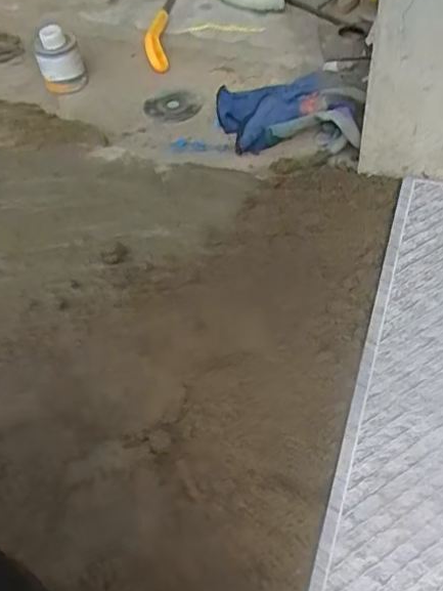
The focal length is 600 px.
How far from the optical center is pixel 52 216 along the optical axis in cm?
86.6

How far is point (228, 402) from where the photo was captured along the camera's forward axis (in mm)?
619

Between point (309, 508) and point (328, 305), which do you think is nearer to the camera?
point (309, 508)

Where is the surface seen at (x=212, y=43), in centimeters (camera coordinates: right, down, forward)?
(-1.3, -40.7, 101.5)

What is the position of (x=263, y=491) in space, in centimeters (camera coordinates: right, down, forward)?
(3.8, 17.9, 53.5)

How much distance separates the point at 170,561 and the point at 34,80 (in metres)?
0.825

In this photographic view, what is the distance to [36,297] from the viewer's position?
0.793 metres

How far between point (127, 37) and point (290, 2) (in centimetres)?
27.7

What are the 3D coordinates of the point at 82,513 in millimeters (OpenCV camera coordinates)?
(-142, 224, 613)

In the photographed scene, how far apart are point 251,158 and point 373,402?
1.435 feet

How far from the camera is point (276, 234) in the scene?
736mm

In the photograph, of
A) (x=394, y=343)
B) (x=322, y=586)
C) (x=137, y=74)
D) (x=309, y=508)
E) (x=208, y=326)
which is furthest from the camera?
(x=137, y=74)

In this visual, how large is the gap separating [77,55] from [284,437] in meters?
0.740

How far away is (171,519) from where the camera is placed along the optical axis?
0.571m

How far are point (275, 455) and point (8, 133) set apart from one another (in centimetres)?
68.3

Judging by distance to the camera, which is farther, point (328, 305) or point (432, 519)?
point (328, 305)

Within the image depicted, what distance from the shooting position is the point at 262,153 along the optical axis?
2.866 ft

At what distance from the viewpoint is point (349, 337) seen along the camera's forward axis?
2.043 ft

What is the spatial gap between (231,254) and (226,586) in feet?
1.303

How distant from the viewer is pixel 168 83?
98.3cm

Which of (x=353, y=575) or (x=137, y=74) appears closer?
(x=353, y=575)

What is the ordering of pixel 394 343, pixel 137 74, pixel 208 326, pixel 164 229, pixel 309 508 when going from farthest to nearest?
pixel 137 74 > pixel 164 229 > pixel 208 326 > pixel 394 343 > pixel 309 508

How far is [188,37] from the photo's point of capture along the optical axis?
1030mm
